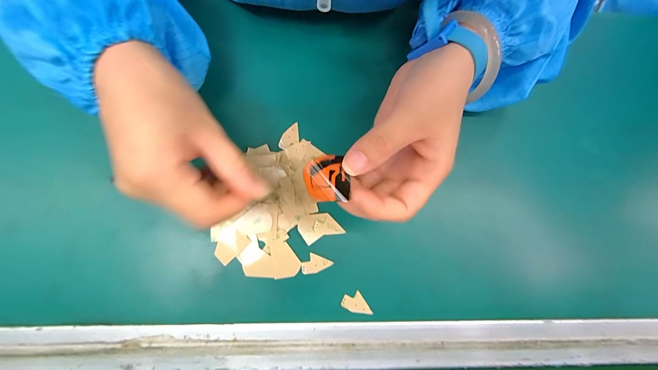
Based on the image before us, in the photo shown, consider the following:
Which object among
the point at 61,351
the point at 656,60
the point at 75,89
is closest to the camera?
the point at 75,89

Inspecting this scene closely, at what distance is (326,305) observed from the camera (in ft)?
0.825

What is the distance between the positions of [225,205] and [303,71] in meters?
0.161

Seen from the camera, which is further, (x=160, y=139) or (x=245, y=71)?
(x=245, y=71)

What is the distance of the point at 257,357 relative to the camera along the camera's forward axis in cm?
24.4

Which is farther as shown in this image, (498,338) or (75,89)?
(498,338)

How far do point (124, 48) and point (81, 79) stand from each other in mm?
36

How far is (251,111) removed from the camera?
0.267 meters

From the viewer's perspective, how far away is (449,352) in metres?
0.252

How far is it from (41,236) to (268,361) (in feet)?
0.693

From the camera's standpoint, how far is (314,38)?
0.287 metres

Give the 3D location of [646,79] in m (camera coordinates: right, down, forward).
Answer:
(0.437, -0.146, 0.411)

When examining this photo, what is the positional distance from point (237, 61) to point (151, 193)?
162 mm

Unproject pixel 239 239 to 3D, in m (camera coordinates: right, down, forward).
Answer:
(-0.075, 0.045, 0.251)

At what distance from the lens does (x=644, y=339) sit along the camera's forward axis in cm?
26.7

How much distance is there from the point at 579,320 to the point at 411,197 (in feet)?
0.725

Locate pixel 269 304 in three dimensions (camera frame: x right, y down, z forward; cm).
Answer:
(-5.0, 10.0, 25.1)

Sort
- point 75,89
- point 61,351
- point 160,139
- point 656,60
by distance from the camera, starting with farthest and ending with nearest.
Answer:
point 656,60 → point 61,351 → point 75,89 → point 160,139

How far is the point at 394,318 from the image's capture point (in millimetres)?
255

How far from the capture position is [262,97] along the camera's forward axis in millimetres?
271

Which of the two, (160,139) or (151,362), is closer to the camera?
(160,139)

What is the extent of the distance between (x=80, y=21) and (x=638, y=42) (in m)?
0.624

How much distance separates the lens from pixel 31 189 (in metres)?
0.245
